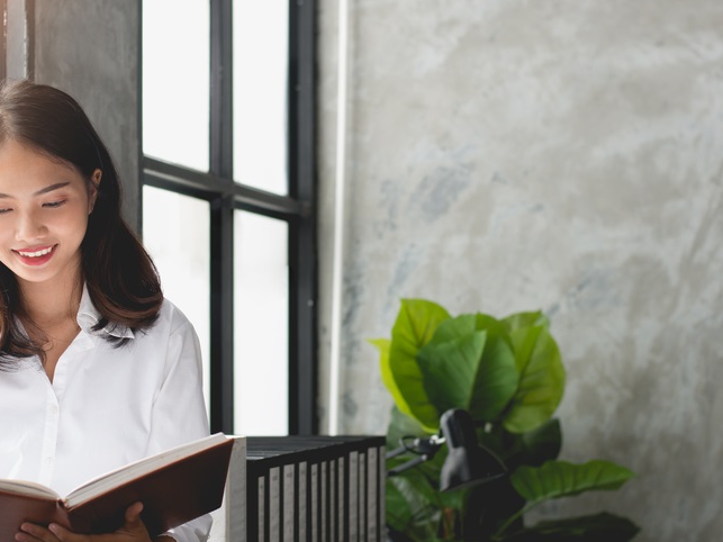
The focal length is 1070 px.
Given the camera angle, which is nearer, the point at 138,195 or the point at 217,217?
the point at 138,195

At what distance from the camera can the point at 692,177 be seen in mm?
3069

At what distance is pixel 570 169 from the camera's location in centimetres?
316

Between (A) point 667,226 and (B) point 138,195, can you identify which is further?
(A) point 667,226

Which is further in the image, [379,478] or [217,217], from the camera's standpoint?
[217,217]

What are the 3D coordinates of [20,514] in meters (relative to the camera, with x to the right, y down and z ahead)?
(-0.38, 0.27, 1.16)

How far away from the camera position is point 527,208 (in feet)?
10.5

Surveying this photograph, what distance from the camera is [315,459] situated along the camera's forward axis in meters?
2.03

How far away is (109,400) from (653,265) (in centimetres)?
197

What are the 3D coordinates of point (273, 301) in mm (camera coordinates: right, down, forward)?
(-272, 96, 3293)

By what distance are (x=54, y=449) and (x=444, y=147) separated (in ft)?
6.70

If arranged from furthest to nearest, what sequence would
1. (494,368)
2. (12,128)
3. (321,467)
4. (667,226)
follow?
(667,226) > (494,368) > (321,467) > (12,128)

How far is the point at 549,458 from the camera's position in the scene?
2813mm

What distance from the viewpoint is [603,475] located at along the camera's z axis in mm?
2646

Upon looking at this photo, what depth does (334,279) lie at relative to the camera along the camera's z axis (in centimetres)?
337

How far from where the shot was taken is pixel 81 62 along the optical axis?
2.14 metres

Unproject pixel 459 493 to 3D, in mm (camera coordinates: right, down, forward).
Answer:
(250, 568, 2720)

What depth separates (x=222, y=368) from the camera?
2.85 metres

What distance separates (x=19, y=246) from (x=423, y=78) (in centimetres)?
204

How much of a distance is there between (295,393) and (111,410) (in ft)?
6.16

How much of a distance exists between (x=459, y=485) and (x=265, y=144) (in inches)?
54.4

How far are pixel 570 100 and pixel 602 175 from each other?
0.24 m

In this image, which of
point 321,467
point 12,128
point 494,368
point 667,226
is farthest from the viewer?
point 667,226
